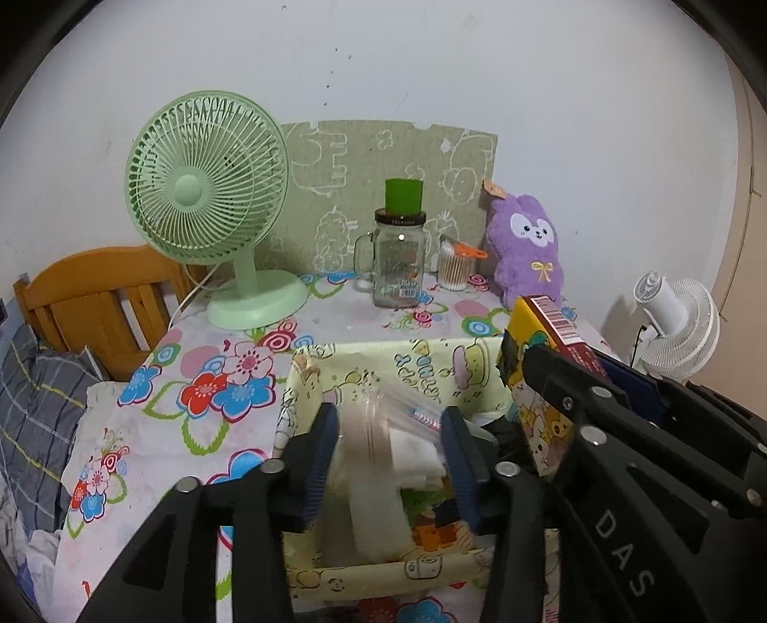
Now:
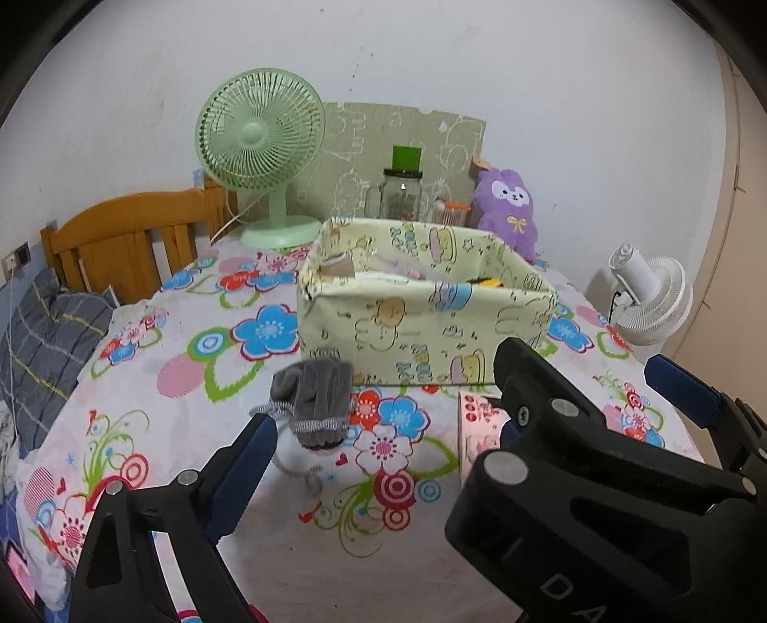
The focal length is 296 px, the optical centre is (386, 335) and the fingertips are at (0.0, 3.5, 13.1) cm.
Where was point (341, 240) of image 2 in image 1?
[322, 377]
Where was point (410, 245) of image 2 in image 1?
[425, 373]
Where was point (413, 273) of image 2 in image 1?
[435, 427]
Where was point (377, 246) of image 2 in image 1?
[377, 378]
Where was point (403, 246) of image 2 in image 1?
[415, 376]
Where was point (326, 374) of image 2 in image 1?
out of view
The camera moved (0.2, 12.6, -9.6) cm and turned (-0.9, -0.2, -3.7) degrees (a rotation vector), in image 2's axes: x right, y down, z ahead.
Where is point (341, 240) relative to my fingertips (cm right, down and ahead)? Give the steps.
Match in image 1: (322, 377)
Lens distortion: small
Without the rotation = (322, 377) rotated by (0.9, 0.2, 3.7) degrees = (321, 368)
Disparity in y = 368 - 240 = 128 px
Pixels from centre = 368 - 335 = 33 px
Depth = (focal length * move down - pixels from centre * move ahead) / disparity = (296 * 12.6 - 33 * (-9.6)) / 128 = (3729.6 - (-316.8)) / 128 = 4046.4 / 128 = 31.6 cm
Right of the camera ≈ -5.0 cm
Down from the camera ≈ -10.5 cm
From the fingertips = (right, down, depth) - fingertips = (-5.0, -10.5, 31.6) - (0.0, 3.5, 13.1) = (-5.0, -14.0, 18.5) cm
Between the fingers? no
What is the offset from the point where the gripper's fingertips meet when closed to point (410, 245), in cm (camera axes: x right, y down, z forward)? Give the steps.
Match in image 1: (425, 373)
Lens distortion: small
Without the rotation = (425, 373) rotated by (0.9, 0.2, 3.7) degrees = (424, 371)
Disparity in y = 371 - 245 = 126 px
Pixels from centre = 371 - 335 = 36 px
Depth = (focal length * move down - pixels from centre * move ahead) / disparity = (296 * 12.6 - 36 * (-9.6)) / 126 = (3729.6 - (-345.6)) / 126 = 4075.2 / 126 = 32.3 cm
Right of the camera ≈ 2.7 cm
Down from the camera ≈ -10.2 cm
From the fingertips = (right, down, depth) - fingertips = (2.7, -10.2, 32.3) - (0.0, 3.5, 13.1) = (2.7, -13.7, 19.2) cm
Between the fingers? no
